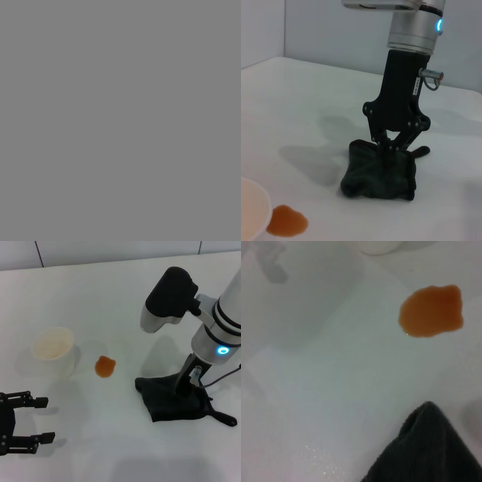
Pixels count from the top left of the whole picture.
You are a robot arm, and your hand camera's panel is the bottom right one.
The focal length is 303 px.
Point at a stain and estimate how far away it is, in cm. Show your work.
Position in the image: (431, 310)
Opposite edges: (399, 313), (462, 309)
Apparent size = sqrt((462 - 399)^2 + (313 - 309)^2) = 63 px
Actual size ≈ 4.6 cm
Depth = focal length * actual size / apparent size = 303 * 4.6 / 63 = 22.1 cm
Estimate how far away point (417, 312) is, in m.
0.23
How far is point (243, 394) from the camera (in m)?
0.23
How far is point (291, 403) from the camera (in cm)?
22.4
